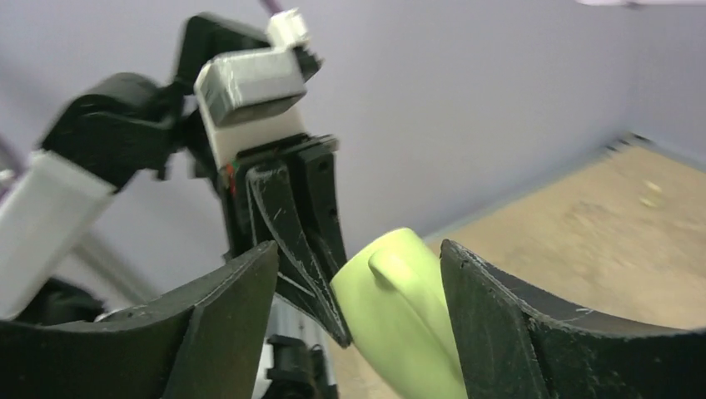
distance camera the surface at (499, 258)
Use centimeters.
62.8 centimeters.

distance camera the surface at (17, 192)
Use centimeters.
25.6 centimeters.

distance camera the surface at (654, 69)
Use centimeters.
64.7 centimeters.

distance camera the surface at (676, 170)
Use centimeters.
63.0 centimeters.

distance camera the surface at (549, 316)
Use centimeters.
7.4 centimeters.

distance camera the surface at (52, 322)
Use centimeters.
35.2 centimeters.

